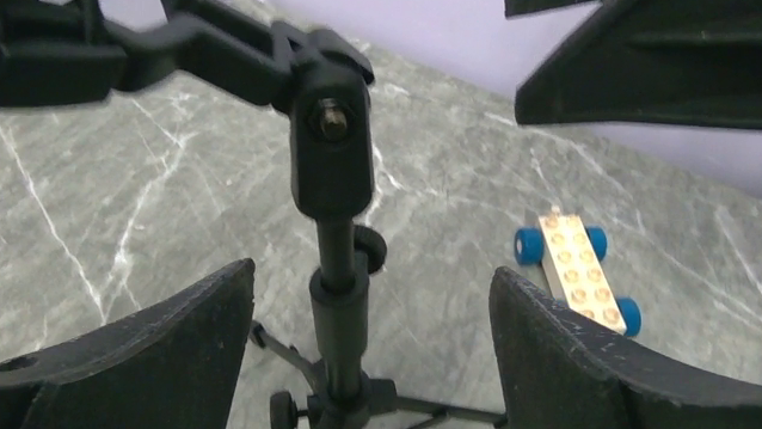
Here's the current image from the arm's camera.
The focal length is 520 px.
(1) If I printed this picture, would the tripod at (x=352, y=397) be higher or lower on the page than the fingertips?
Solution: lower
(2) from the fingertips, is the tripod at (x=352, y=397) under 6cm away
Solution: no
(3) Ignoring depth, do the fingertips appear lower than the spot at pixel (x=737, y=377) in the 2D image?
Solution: no
